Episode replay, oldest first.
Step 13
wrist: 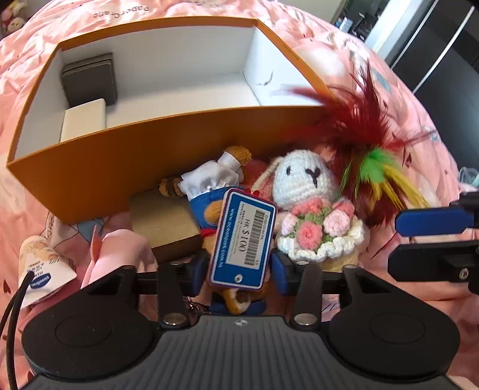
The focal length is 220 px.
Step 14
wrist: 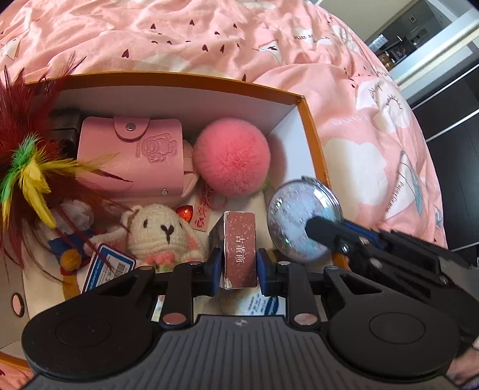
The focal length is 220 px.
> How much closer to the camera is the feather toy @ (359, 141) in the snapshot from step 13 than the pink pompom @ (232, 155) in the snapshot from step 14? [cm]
5.5 centimeters.
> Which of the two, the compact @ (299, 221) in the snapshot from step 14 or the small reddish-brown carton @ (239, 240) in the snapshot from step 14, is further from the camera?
The compact.
